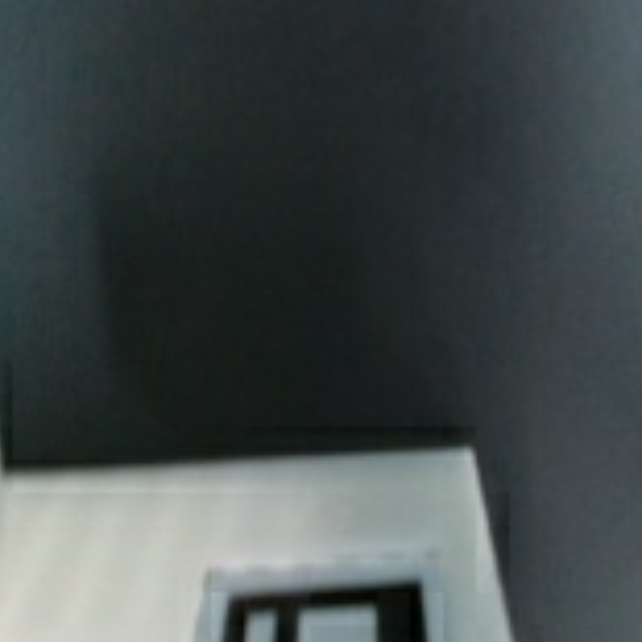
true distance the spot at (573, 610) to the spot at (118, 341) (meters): 0.061
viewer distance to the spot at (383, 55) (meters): 0.072
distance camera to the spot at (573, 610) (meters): 0.085
